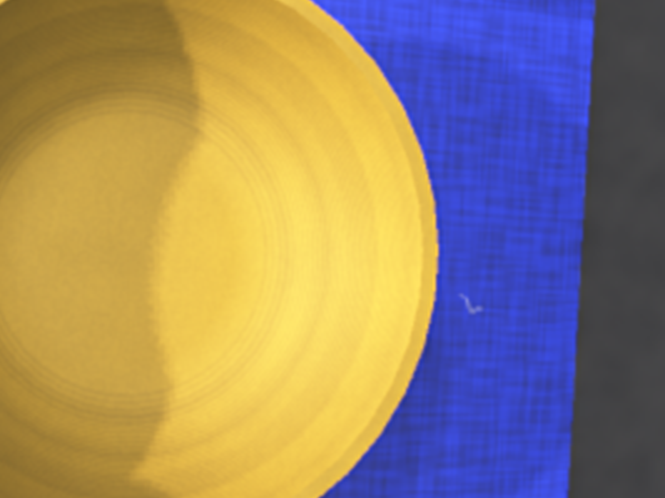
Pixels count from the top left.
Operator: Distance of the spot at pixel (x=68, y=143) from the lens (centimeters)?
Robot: 16.1
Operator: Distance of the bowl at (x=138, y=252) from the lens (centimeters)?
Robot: 16.7
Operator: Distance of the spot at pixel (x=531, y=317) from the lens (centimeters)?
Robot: 20.9
